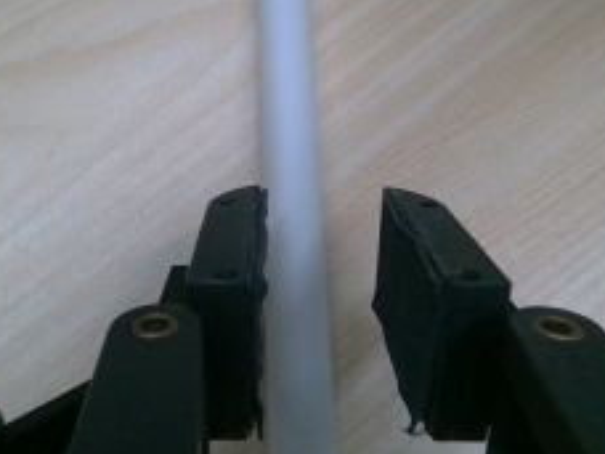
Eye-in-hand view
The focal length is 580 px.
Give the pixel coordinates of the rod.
(290, 157)
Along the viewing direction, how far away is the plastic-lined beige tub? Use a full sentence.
There isn't a plastic-lined beige tub in this view.
